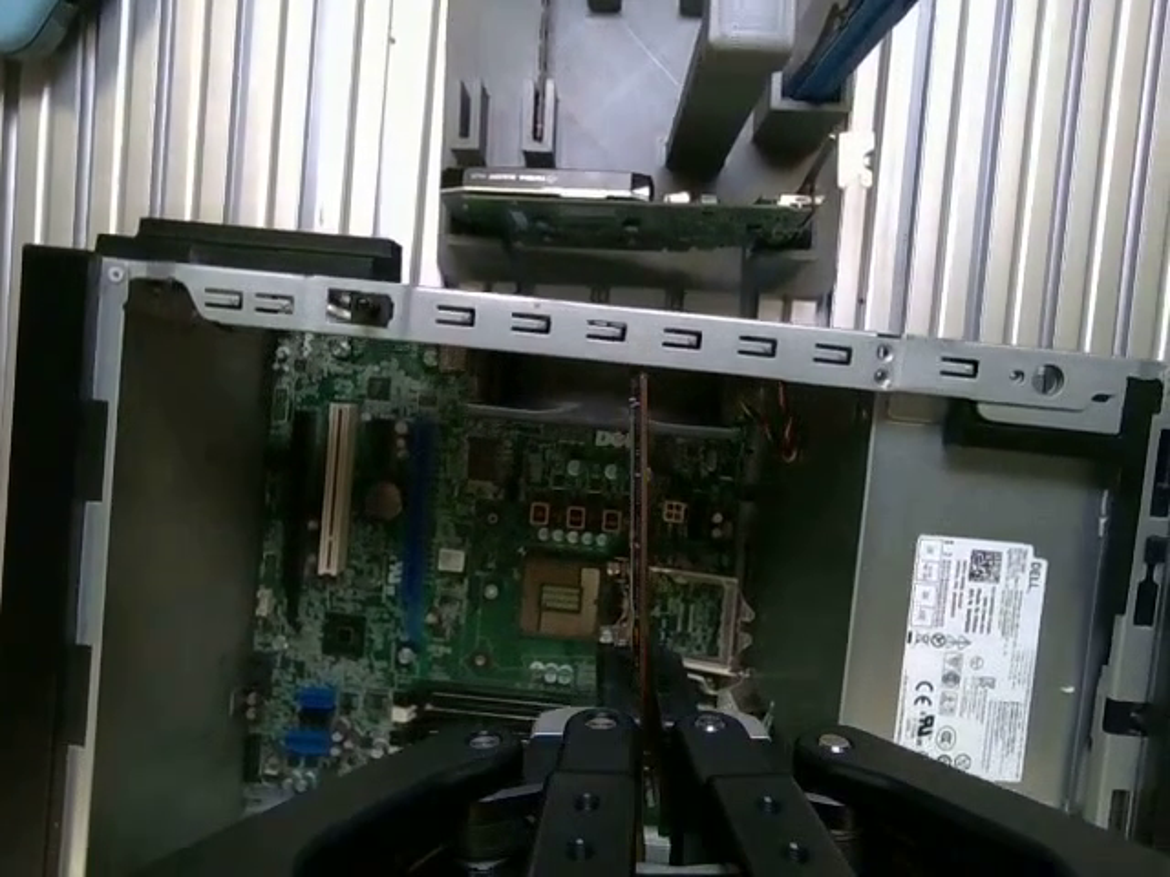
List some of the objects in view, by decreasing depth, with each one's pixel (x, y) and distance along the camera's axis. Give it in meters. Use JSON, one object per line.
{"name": "blue plastic part", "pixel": [309, 742], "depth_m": 0.375}
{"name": "green circuit board", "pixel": [487, 550], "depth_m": 0.372}
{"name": "blue plastic part", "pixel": [322, 698], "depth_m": 0.370}
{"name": "blue plastic part", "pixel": [423, 433], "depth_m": 0.369}
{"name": "gray plastic holder", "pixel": [468, 116], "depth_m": 0.355}
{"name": "gray plastic holder", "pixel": [787, 130], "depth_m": 0.347}
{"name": "green circuit board", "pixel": [783, 223], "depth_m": 0.310}
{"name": "blue plastic part", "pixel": [861, 24], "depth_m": 0.274}

